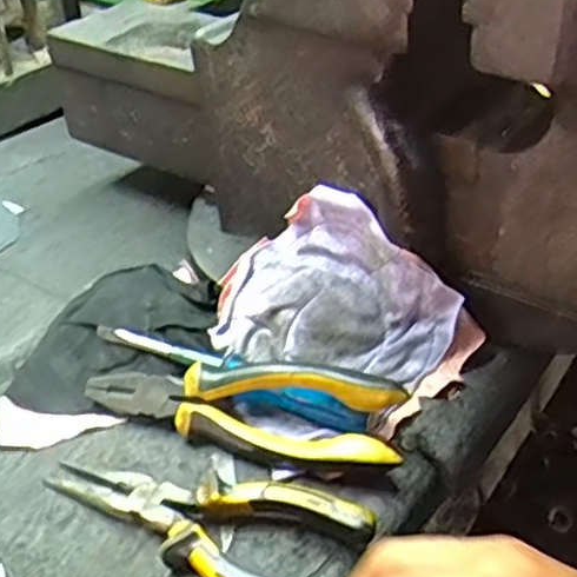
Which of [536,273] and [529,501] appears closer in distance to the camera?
[536,273]

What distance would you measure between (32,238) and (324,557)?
0.420m

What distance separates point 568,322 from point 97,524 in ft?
1.006

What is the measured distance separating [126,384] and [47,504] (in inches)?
3.28

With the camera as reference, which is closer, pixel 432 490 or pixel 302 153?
pixel 432 490

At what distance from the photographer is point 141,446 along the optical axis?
1.622ft

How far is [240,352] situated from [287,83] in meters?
0.179

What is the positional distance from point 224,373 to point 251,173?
16.0 cm

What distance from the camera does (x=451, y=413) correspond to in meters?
0.490

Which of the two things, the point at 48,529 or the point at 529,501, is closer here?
the point at 48,529

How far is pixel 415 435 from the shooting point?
1.569 ft

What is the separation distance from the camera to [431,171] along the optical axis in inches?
19.06

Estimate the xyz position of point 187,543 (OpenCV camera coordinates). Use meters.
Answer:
(-0.051, 0.132, 0.413)

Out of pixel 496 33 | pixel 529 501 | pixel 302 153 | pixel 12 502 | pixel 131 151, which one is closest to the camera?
pixel 496 33

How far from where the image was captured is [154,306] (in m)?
0.557

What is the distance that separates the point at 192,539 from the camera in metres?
0.413

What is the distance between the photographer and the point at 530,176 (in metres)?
0.446

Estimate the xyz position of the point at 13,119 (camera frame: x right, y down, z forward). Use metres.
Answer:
(-0.290, -0.180, 0.864)

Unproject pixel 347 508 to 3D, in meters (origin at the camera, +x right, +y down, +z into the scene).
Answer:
(0.032, 0.115, 0.408)

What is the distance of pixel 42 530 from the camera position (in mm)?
454

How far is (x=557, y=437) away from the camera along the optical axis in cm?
125.9

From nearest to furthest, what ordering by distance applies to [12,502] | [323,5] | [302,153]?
[323,5] → [12,502] → [302,153]

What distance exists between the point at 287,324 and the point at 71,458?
6.14 inches
